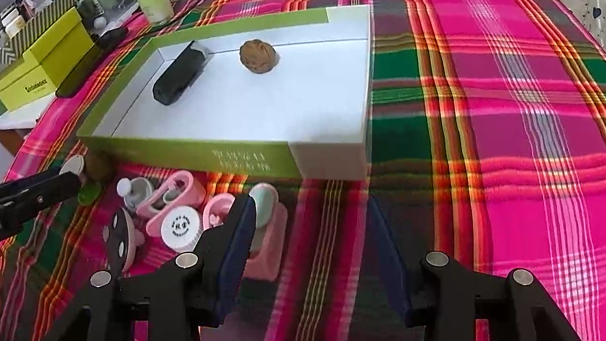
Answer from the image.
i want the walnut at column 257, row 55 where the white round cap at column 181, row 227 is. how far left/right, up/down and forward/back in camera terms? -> Left by 0.029m, down by 0.115m, back by 0.090m.
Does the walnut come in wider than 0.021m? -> Yep.
